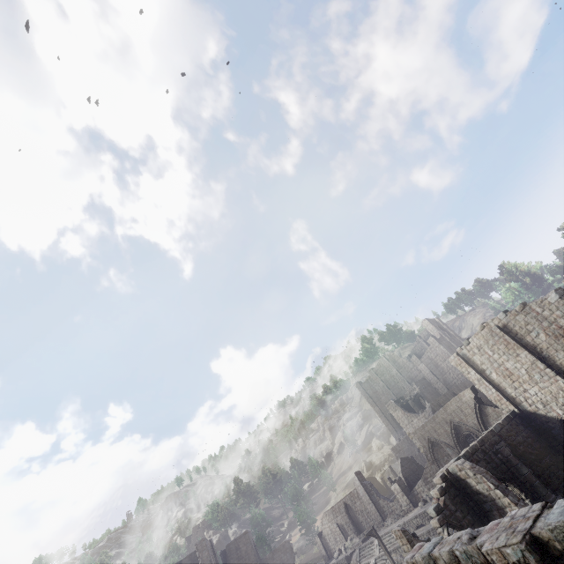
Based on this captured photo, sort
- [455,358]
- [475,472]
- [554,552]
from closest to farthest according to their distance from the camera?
[554,552]
[475,472]
[455,358]

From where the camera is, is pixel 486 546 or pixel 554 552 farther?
pixel 486 546

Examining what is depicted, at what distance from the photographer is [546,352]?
21.4 m

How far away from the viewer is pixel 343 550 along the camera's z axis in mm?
38688

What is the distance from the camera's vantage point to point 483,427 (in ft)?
88.4

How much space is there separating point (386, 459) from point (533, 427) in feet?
203

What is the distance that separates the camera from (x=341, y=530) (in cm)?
4112

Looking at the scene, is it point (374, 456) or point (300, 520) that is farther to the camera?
point (374, 456)

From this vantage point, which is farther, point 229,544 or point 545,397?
point 229,544

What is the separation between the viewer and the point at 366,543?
34719 mm

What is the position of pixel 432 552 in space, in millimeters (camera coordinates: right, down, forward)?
(4471, 8037, 8391)

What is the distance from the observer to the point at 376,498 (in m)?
37.1

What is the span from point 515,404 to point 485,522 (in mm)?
10789

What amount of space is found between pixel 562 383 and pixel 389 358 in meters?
37.4

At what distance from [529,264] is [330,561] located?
200 ft

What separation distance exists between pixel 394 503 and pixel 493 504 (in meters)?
22.7

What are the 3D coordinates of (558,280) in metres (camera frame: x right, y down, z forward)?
(53.33, -0.26, 54.44)

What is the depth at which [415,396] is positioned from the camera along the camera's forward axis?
44.4 metres

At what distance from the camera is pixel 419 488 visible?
108ft

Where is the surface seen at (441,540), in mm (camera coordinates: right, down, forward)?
(4888, 7904, 8617)

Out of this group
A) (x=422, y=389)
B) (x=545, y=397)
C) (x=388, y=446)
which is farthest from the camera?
(x=388, y=446)

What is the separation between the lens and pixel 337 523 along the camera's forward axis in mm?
41656

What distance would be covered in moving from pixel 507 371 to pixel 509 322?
14.7 ft
